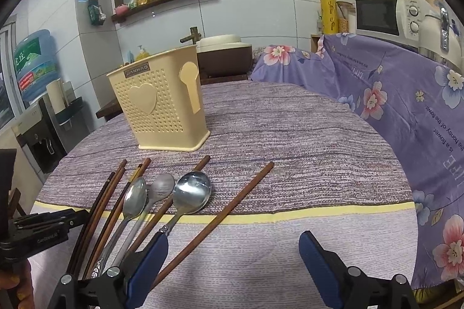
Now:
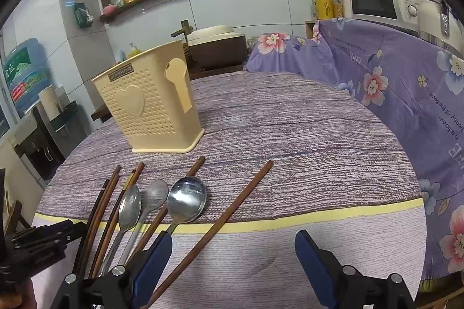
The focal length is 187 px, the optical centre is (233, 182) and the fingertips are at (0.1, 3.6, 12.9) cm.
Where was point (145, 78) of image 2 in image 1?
[160, 78]
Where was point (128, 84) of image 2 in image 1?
[142, 82]
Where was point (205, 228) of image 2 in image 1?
[208, 219]
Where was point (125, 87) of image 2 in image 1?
[139, 84]
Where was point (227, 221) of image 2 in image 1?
[230, 214]
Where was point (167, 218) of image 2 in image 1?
[172, 209]
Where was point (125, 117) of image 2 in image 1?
[135, 114]
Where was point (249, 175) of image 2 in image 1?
[251, 174]
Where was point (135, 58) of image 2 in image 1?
[151, 58]
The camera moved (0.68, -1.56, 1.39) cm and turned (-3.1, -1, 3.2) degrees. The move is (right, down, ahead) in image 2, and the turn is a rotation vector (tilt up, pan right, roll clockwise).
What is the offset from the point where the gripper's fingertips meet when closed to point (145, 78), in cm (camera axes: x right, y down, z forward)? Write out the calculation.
In image 1: (160, 78)
Lens distortion: too large to triangulate
Depth by eye: about 18.0 cm
Right of the camera: about -10.5 cm
Down from the camera: about -12.4 cm
Offset = (right, down, depth) - fingertips = (-10.5, -12.4, 18.0) - (0.1, 3.6, 12.9) = (-10.6, -16.0, 5.1) cm
Would closing now pinch that exact spot? no
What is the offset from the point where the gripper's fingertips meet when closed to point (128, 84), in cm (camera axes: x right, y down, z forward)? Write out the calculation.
In image 1: (142, 82)
Lens distortion: too large to triangulate
Depth by eye: about 19.0 cm
Right of the camera: about -13.7 cm
Down from the camera: about -12.7 cm
Offset = (right, down, depth) - fingertips = (-13.7, -12.7, 19.0) - (0.1, 3.6, 12.9) = (-13.8, -16.3, 6.1) cm
Would closing now pinch that exact spot? no
